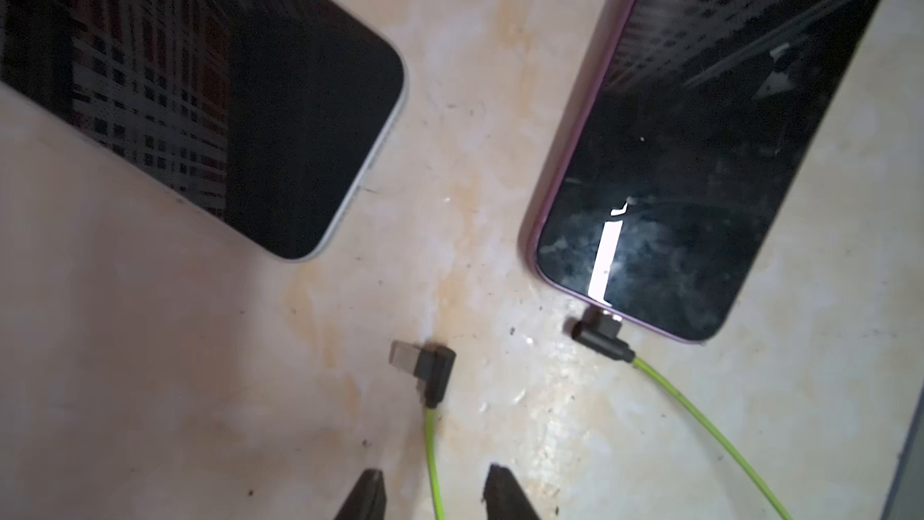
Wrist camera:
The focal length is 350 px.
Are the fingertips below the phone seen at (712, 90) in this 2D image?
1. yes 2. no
1
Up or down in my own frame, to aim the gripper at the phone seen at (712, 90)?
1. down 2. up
2
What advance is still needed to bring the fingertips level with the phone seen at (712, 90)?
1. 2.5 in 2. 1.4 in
1
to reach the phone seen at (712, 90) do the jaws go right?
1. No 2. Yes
2
